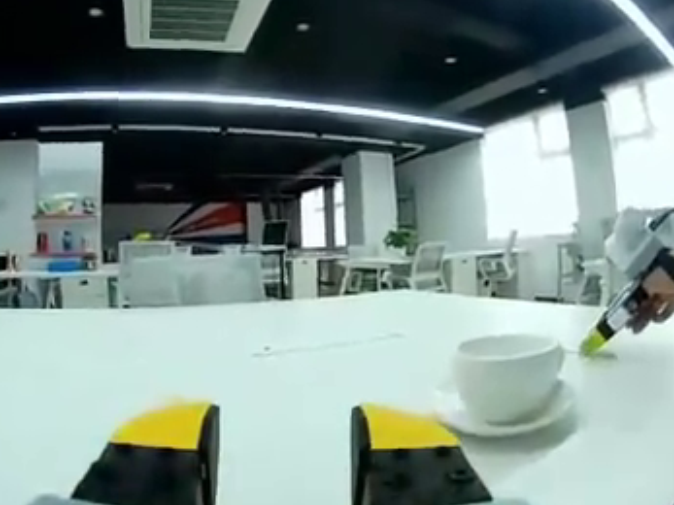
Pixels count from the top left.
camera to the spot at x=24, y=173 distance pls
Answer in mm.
Roughly 4151 millimeters from the viewpoint.
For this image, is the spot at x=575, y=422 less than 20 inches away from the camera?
yes
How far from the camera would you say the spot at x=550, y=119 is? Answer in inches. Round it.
Looks like 191 inches.
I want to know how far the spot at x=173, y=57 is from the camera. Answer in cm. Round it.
Estimated at 307 centimeters.
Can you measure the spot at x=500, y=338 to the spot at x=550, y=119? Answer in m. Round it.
That's roughly 5.58 meters.
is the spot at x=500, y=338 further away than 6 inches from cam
yes
